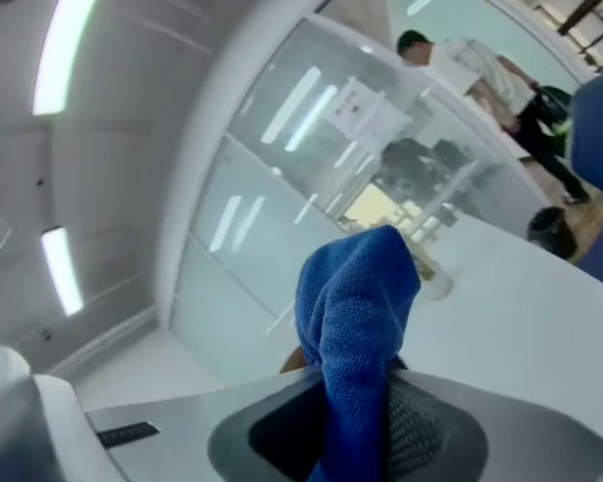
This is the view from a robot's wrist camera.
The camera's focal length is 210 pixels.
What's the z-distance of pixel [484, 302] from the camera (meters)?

approx. 0.24 meters

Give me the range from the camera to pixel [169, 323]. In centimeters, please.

approx. 309 centimeters

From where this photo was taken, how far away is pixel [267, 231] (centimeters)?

approx. 169 centimeters

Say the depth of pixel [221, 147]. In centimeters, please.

approx. 171 centimeters

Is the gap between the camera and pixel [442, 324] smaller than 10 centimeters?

no

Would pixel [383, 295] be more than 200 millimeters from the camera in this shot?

no

